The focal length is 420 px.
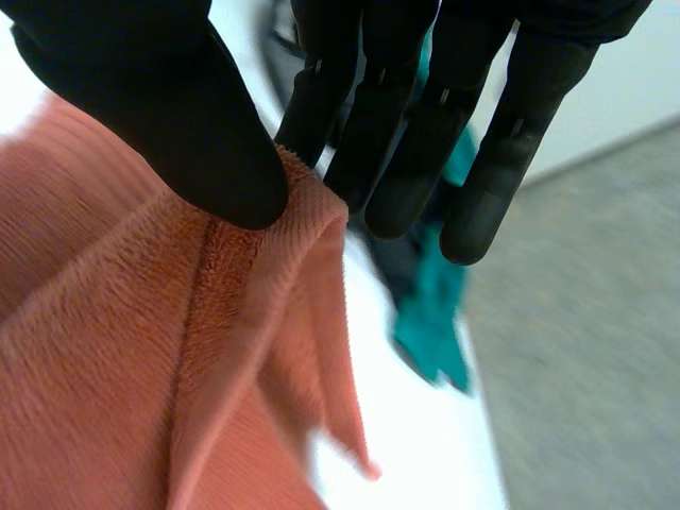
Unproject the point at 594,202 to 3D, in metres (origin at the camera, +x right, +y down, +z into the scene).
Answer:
(0.463, -0.088, 0.744)

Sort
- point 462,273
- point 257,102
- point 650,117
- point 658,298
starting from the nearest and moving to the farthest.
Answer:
point 257,102
point 462,273
point 658,298
point 650,117

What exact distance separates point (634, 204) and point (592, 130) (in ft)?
0.539

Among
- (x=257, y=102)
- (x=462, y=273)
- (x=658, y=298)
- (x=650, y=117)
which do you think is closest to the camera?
(x=257, y=102)

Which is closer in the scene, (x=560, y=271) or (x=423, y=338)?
(x=423, y=338)

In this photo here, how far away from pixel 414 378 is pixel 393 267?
0.119m

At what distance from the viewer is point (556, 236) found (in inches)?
29.57

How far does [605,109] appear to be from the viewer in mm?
738

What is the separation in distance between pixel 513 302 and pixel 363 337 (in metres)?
0.455

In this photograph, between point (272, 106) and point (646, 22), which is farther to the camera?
point (646, 22)

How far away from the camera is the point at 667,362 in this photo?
1.822 feet

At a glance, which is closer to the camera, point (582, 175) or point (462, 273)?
point (462, 273)

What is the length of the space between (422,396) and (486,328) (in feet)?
1.114

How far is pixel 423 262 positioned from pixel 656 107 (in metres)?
0.601

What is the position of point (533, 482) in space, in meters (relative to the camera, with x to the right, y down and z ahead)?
(0.270, 0.316, 0.567)

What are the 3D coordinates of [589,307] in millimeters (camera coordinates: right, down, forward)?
(396, 88, 651)

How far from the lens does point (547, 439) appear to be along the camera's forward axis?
1.920 ft

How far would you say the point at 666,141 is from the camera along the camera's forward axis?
72.9 cm

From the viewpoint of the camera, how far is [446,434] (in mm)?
460

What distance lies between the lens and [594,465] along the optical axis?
540 millimetres

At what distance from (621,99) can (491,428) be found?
599mm

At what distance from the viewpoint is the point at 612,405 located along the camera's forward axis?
1.851 feet

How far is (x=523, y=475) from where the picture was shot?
1.899ft
